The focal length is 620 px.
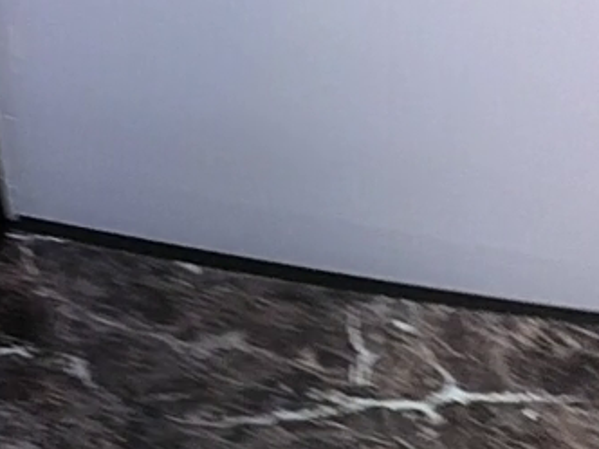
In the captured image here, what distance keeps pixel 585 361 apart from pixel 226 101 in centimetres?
33.7

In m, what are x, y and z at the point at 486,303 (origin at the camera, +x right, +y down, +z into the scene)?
(0.151, 0.065, 0.484)

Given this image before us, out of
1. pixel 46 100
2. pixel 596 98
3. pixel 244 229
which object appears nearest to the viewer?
pixel 596 98

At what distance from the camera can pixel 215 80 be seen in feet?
1.341

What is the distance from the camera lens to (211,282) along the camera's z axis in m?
0.458

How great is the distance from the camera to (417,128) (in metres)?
0.418

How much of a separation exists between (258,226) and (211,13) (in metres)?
0.173

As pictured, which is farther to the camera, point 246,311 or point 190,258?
point 190,258

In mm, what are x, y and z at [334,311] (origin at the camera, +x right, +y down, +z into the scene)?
(26, 64, 454)

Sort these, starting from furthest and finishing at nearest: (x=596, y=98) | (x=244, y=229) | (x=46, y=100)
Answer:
(x=244, y=229)
(x=46, y=100)
(x=596, y=98)

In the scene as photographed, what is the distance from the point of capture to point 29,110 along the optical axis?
1.438 ft

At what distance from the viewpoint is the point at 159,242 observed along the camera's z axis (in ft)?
1.651

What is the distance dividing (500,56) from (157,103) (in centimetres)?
23.7

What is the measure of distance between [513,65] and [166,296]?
29.1 centimetres

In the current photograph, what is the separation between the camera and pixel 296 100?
41.2cm

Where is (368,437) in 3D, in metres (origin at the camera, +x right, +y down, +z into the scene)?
(0.044, 0.135, 0.377)

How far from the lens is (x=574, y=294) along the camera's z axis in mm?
501

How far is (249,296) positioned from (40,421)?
0.177 metres

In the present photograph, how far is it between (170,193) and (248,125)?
9.0 cm

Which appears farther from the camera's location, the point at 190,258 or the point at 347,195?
the point at 190,258

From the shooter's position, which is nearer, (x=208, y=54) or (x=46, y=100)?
(x=208, y=54)

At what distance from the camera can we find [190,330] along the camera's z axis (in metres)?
0.422

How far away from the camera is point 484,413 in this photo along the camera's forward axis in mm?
399
